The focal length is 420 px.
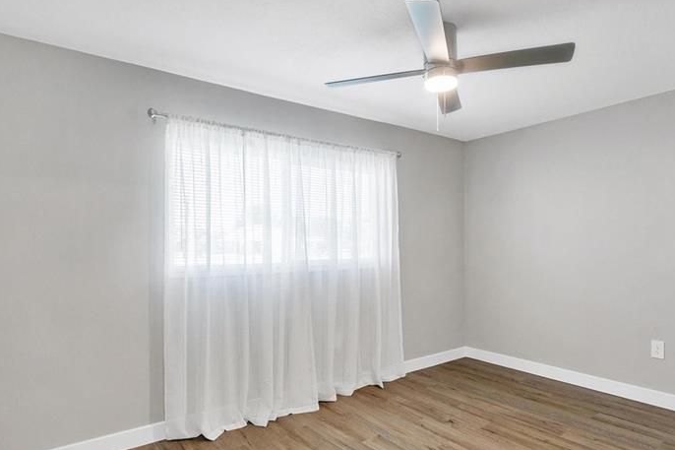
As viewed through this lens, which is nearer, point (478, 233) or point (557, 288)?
point (557, 288)

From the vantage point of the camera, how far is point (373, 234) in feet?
12.6

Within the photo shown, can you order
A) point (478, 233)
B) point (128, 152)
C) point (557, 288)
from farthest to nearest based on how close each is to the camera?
1. point (478, 233)
2. point (557, 288)
3. point (128, 152)

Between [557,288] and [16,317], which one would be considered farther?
[557,288]

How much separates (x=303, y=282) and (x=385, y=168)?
1.34 metres

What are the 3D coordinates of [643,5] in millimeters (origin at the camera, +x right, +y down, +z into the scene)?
(1501, -1072, 2003)

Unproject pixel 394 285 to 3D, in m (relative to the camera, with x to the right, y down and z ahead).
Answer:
(0.54, 0.57, 3.91)

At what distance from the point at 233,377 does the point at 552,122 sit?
11.6 feet

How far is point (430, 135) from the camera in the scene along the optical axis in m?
4.45

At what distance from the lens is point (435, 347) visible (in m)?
4.33

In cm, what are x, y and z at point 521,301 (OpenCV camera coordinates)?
(185, 77, 406)

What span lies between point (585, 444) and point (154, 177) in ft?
10.6

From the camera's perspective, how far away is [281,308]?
3221 mm

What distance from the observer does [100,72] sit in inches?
109

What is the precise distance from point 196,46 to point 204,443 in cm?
244

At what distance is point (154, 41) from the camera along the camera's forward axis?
2568 millimetres

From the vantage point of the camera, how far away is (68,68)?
2.67m

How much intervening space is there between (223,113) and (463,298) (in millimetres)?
3107

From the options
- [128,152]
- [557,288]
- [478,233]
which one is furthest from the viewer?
[478,233]

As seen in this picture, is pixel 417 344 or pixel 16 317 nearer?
pixel 16 317

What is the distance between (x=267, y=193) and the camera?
322 centimetres

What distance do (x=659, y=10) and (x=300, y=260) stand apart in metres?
2.69

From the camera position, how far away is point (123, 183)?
9.13 ft
